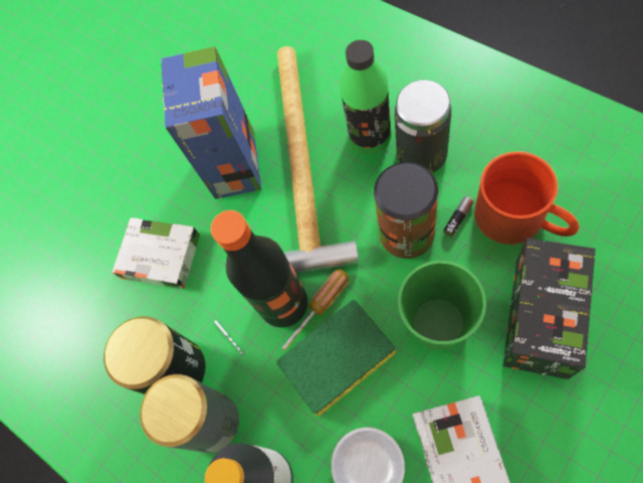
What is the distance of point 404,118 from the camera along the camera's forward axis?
656mm

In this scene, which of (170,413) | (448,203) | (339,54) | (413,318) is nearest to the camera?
(170,413)

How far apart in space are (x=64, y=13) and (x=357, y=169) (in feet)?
1.798

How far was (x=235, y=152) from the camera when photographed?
0.690m

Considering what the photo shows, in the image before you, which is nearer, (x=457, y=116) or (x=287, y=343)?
(x=287, y=343)

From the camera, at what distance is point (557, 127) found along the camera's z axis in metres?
0.754

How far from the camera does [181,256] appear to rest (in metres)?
0.734

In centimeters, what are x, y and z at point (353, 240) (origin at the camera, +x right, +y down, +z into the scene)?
(3.7, -0.1, 71.6)

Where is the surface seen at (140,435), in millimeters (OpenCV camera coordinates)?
(-205, 219, 686)

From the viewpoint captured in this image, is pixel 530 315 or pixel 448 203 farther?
pixel 448 203

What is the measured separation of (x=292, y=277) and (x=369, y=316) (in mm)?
122

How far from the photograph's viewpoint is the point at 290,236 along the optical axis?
750mm

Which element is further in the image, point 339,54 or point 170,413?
point 339,54

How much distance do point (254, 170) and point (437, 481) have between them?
411mm

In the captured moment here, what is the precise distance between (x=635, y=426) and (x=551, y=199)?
0.247 metres

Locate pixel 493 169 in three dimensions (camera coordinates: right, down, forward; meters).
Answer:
(0.195, -0.081, 0.685)

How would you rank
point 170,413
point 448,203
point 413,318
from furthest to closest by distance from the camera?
1. point 448,203
2. point 413,318
3. point 170,413

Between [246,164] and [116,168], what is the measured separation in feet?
0.720

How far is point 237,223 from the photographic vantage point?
1.665 ft

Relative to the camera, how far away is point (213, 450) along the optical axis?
2.126 feet

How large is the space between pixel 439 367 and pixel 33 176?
602 mm

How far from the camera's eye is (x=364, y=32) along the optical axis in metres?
0.851

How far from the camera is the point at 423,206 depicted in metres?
0.608
